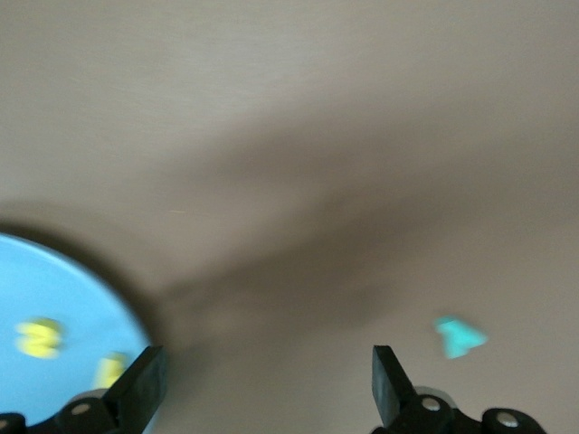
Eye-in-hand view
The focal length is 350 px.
the blue plate seen at 54,308 in-plane TCP correction = Left 5.6in, up 0.0in
TCP to the blue plate seen at 54,308 along tool axis = 2.3in
